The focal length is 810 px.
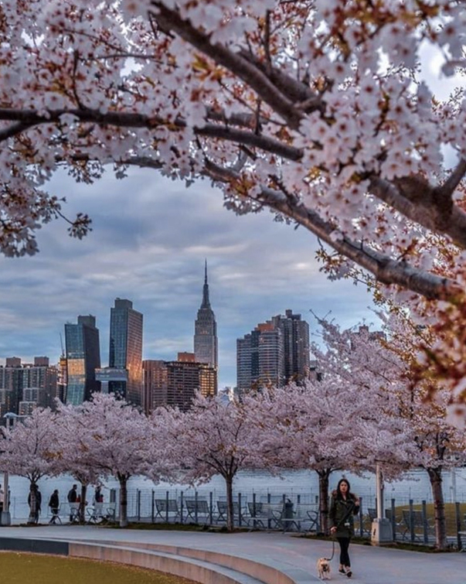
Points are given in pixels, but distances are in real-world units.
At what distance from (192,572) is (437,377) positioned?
44.1ft

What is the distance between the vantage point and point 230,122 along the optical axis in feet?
16.1

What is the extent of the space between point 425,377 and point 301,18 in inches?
124

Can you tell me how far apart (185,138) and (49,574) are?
14.3 m

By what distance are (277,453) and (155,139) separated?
67.6 ft

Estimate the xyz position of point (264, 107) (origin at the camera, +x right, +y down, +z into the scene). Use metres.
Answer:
(0.21, -1.24, 5.40)

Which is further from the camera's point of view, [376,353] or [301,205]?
[376,353]

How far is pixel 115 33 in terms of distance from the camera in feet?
20.4

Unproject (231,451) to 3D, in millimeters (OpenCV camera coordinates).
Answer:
(-46, 5296, 27059)

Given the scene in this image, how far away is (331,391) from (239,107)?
1770 cm

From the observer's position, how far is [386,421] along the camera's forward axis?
17.1 meters

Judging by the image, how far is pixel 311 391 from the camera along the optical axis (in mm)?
23405

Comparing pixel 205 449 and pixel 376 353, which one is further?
pixel 205 449

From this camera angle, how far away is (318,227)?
513 cm

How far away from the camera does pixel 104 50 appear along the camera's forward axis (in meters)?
5.90

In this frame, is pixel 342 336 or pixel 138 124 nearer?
pixel 138 124

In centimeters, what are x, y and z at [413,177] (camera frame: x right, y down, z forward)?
(97, -62, 430)

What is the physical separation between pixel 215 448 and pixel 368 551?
37.1ft

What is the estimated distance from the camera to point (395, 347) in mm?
15838

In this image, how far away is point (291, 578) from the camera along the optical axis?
1188 centimetres

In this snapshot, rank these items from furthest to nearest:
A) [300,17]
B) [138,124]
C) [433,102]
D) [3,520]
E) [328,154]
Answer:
[3,520], [433,102], [300,17], [138,124], [328,154]

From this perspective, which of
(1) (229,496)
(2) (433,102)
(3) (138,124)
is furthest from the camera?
(1) (229,496)

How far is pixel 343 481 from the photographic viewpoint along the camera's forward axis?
1252 centimetres
